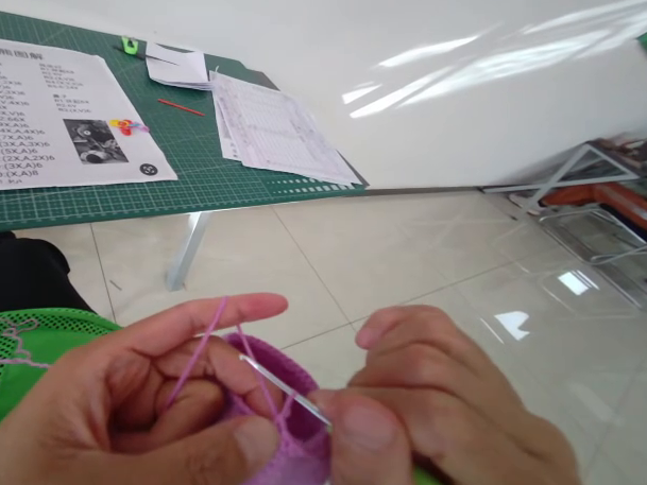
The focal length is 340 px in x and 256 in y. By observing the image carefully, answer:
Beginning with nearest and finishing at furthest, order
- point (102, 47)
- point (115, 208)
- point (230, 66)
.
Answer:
point (115, 208) → point (102, 47) → point (230, 66)

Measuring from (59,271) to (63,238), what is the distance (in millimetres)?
566

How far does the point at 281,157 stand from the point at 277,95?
246 mm

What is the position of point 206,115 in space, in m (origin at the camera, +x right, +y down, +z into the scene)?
(-0.148, -0.228, 0.412)

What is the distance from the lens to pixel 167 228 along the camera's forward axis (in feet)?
3.596

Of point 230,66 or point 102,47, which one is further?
point 230,66

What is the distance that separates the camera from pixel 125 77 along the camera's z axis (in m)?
0.348

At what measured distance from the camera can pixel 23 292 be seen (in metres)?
0.357

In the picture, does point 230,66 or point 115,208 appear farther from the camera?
point 230,66

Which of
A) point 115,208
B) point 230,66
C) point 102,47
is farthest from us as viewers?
point 230,66

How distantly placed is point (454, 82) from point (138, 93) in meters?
1.031

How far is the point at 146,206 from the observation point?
273 mm

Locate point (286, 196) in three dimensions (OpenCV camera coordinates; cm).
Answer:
(-4.2, -7.2, 41.9)

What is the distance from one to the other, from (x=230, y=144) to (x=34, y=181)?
0.816ft

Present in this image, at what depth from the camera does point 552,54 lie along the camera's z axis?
1173mm

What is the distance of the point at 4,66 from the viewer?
0.231 meters

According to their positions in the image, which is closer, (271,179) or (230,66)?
(271,179)

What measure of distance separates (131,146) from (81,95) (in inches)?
4.23

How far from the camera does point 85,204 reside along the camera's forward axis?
0.232m

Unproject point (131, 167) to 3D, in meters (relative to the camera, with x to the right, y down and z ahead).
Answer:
(-0.177, -0.091, 0.280)

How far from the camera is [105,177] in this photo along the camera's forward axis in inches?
10.09

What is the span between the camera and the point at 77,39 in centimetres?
32.7

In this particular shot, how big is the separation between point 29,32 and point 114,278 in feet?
2.729
